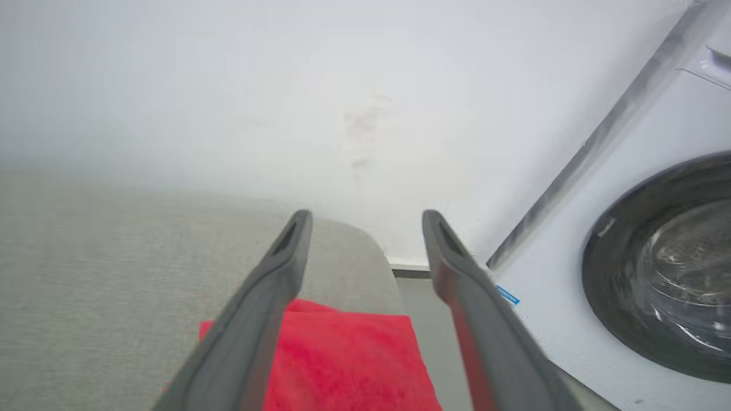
Q1. How far is the garment seen at x=342, y=359 to the surface at x=349, y=297?
A1. The straight-line distance between the garment seen at x=342, y=359 and the surface at x=349, y=297 is 0.100 m.

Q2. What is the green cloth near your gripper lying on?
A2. The cloth is red, and it's on a grey surface.

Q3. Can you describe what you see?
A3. My two grey gripper fingers are over a piece of red cloth on a grey surface, with a white wall behind and a white front-loading machine with a round door on the right.

Q4. Tell me the distance between the camera and the garment seen at x=342, y=359.
A4. Seen from the camera, the garment seen at x=342, y=359 lies at a depth of 0.231 m.

Q5. The white washing machine seen at x=629, y=171 is how far from the camera?
A5. The white washing machine seen at x=629, y=171 lies at roughly 0.566 m from the camera.

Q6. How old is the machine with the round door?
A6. I can't tell its age from this picture.

